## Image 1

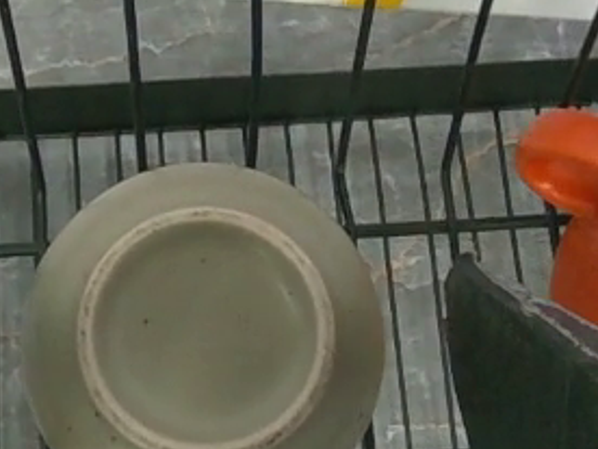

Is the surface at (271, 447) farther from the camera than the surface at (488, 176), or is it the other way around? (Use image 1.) The surface at (488, 176).
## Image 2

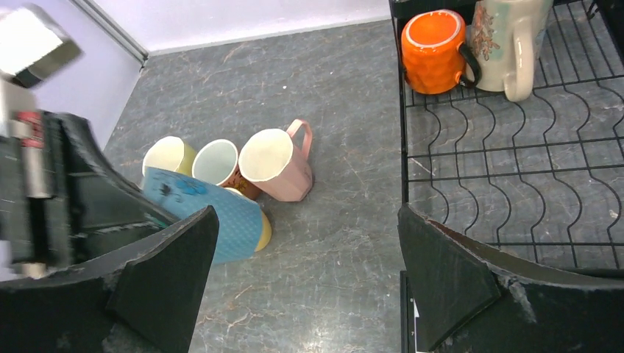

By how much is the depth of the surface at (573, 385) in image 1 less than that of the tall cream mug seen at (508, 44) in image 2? 10.8 inches.
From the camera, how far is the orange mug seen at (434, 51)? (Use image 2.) About 16.4 inches.
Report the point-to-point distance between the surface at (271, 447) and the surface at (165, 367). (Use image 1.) About 0.8 inches.
